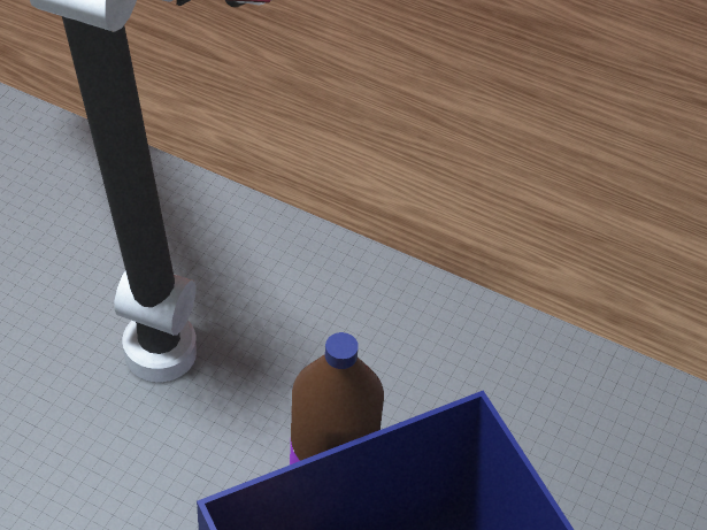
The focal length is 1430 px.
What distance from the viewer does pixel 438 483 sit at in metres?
1.49

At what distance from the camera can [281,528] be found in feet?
4.61

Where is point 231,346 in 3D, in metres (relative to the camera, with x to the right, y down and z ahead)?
(-0.143, 0.096, 1.683)

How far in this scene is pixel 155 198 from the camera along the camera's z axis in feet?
4.63

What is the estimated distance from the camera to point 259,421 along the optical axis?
1.62 meters

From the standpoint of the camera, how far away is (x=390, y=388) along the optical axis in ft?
5.44

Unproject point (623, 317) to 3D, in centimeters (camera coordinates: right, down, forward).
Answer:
(48.4, 9.5, 259.7)

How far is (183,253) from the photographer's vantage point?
1769mm

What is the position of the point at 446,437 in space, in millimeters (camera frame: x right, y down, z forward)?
(92, 171, 1423)

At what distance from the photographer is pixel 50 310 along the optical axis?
170.2 centimetres

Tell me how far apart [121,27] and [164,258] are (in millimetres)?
378

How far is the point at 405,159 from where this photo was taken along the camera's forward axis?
110.95 inches

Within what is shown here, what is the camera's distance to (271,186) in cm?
275.4
